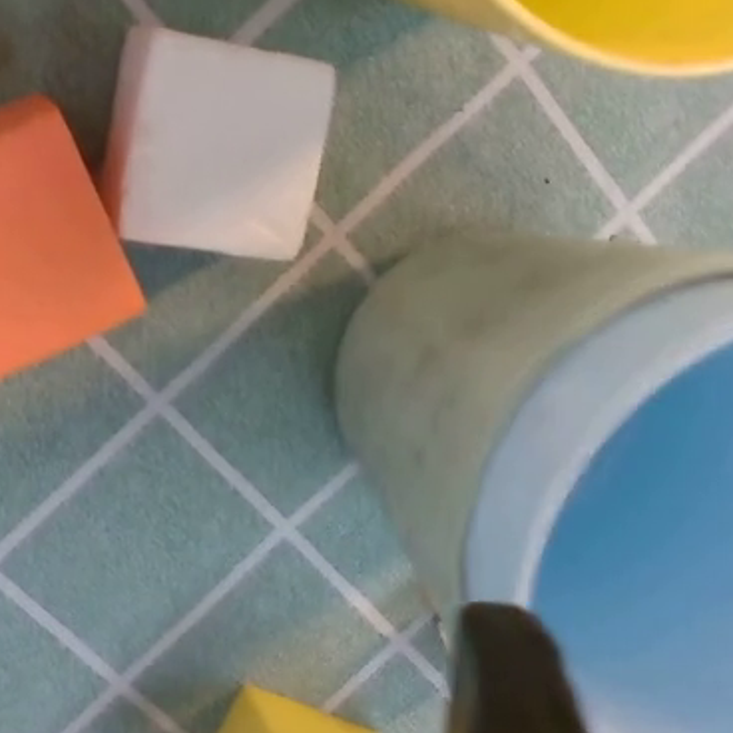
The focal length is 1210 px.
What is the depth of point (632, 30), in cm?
17.3
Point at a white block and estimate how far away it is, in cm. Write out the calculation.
Position in the image: (218, 142)
Endpoints: (113, 126), (320, 168)
Apparent size = sqrt((320 - 113)**2 + (168 - 126)**2) = 211 px
Actual size ~ 3.5 cm
Depth = focal length * actual size / apparent size = 1210 * 3.5 / 211 = 20.1 cm
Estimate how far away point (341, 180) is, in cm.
23.5
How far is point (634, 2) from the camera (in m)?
0.18
